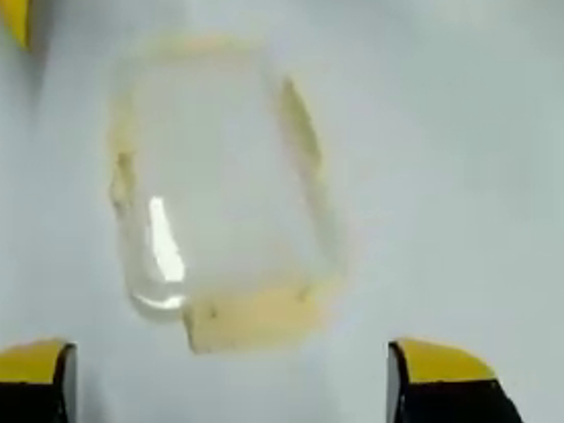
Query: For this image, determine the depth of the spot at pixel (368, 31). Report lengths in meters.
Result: Roughly 0.344 m from the viewpoint.
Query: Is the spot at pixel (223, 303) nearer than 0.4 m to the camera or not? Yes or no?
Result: Yes.
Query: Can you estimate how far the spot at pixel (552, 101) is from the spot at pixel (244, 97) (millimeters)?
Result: About 310 mm, straight-line.
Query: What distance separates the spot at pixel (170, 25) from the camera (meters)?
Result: Somewhere near 0.294 m.
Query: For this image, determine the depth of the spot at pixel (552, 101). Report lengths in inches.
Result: It's 14.1 in away.
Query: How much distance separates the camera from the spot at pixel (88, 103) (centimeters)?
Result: Depth: 24.0 cm.
